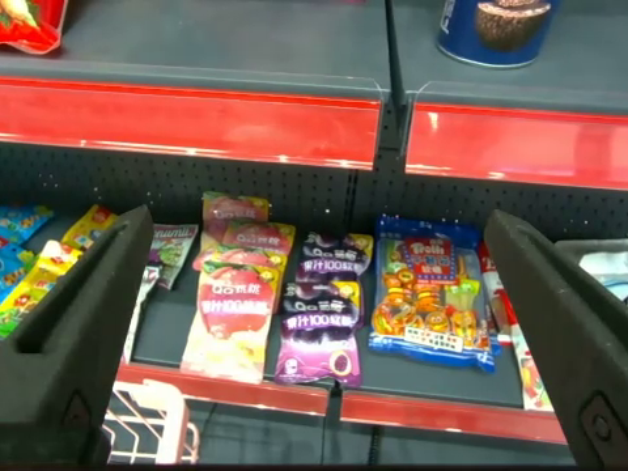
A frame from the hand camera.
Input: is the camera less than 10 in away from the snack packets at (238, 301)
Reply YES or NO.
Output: NO
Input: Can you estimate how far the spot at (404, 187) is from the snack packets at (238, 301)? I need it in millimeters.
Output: 308 mm
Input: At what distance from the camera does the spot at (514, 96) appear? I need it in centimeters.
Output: It's 23.5 cm away.
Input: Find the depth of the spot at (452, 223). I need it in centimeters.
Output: The depth is 70.9 cm.
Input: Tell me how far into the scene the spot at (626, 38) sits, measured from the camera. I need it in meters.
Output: Maybe 0.298 m.
